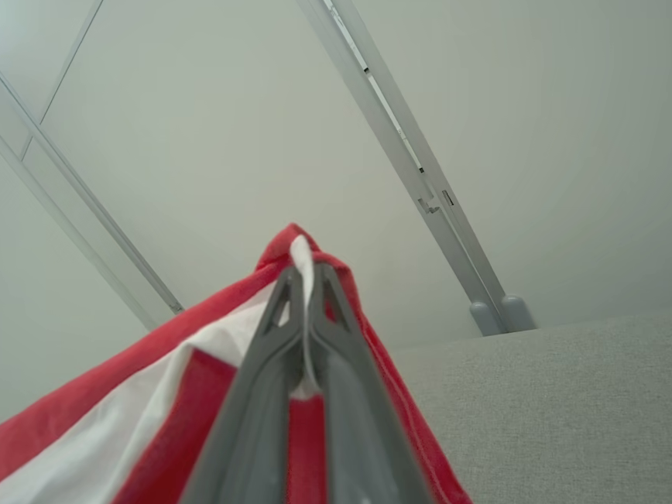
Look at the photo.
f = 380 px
Is it more than 40 in from the camera to the spot at (631, 301)? -> nope
Which is farther out, the spot at (664, 467) or the spot at (535, 110)? -> the spot at (535, 110)
What's the z-distance of the spot at (101, 62) from the camera? -> 35.4 in
If you measured from the camera, how much farther would the spot at (27, 236) be than the spot at (599, 165)? -> 13.3 in
Camera-to-spot at (15, 56) range? -> 39.5 in
